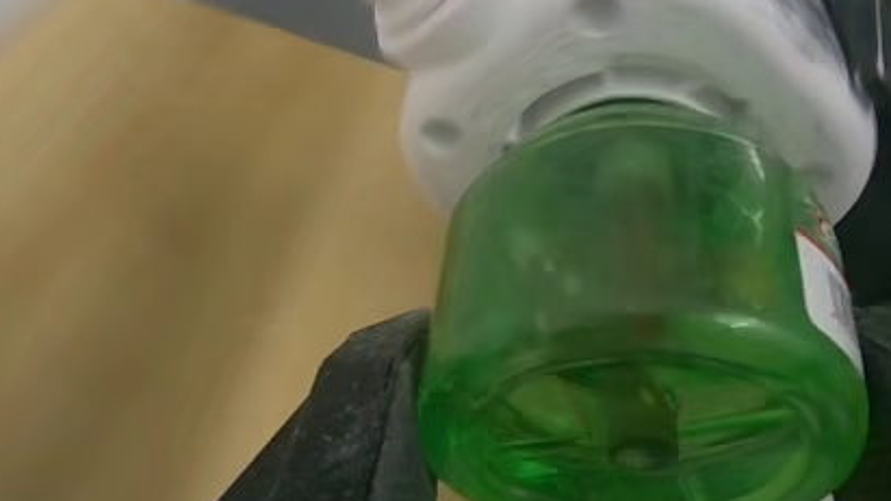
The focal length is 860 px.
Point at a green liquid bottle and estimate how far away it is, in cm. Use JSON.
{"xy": [640, 378], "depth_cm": 7.2}
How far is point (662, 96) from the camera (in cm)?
9.0
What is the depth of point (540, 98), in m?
0.094
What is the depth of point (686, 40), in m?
0.086
